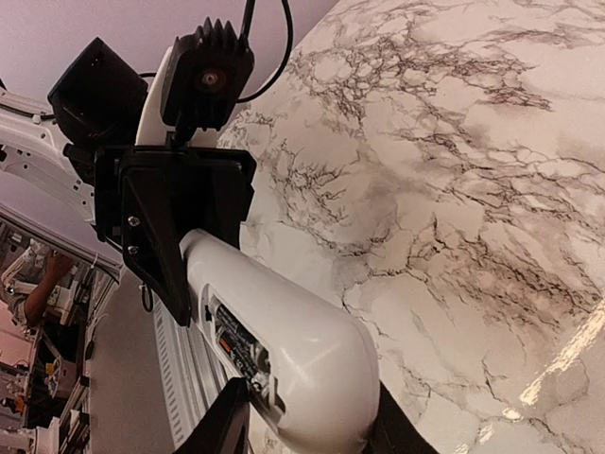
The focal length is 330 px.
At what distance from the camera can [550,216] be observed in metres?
0.167

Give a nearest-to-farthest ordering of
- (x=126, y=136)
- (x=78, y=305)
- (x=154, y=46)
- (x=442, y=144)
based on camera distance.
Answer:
(x=126, y=136)
(x=442, y=144)
(x=154, y=46)
(x=78, y=305)

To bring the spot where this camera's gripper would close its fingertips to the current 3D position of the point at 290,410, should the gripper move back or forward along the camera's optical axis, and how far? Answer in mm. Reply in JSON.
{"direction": "back", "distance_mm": 25}

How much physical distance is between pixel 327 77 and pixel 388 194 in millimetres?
265

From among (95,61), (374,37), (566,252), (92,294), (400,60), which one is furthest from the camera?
(92,294)

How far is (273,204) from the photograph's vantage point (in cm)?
39.4

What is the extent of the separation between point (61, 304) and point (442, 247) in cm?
144.9

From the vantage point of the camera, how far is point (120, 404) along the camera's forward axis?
461mm

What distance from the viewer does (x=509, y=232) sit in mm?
186

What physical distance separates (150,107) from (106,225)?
0.075 metres

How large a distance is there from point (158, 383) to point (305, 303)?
16.64 inches

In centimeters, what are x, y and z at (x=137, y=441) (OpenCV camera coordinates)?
(-23.6, 32.4, 37.4)

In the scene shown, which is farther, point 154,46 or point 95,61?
point 154,46

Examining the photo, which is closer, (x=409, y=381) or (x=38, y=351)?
(x=409, y=381)

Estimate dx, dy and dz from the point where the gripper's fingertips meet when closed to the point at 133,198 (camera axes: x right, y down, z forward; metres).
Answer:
(-0.084, -0.064, 0.056)

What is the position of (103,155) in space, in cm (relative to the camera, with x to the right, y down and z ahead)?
(-10.6, -3.8, 15.6)

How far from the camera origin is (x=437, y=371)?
0.592 ft

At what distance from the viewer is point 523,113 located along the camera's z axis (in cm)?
20.8

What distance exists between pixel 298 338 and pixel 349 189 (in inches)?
9.96

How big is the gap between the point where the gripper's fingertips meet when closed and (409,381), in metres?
0.131

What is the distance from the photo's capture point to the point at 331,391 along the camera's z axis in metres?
0.065

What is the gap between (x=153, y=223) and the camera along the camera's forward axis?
14.3cm

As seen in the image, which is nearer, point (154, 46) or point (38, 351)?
point (154, 46)

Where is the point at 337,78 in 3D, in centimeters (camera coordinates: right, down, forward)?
(5.9, -20.6, 42.9)

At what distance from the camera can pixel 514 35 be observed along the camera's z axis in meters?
0.238

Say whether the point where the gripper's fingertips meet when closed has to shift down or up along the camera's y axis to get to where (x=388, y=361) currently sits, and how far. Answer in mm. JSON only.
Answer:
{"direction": "down", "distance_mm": 44}

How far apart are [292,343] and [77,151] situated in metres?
0.272
